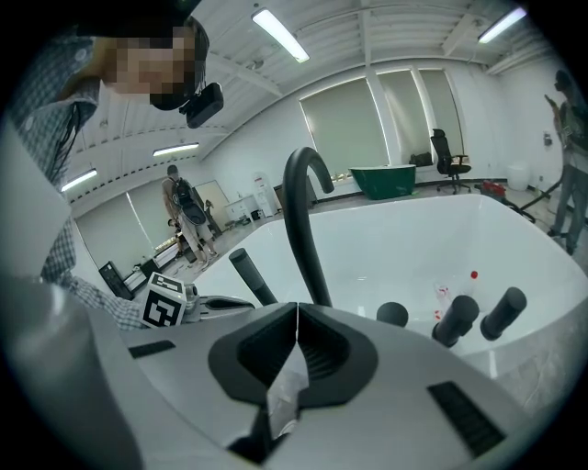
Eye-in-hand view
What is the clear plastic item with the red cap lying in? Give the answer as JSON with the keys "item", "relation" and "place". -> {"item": "clear plastic item with a red cap", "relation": "in", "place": "white bathtub"}
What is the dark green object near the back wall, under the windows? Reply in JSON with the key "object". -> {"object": "bathtub"}
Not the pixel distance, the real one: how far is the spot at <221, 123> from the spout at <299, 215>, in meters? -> 4.35 m
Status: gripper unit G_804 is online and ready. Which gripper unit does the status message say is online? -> The status message says gripper unit G_804 is online.
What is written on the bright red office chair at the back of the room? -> The office chair at the back is black, not bright red, and no writing can be seen on it.
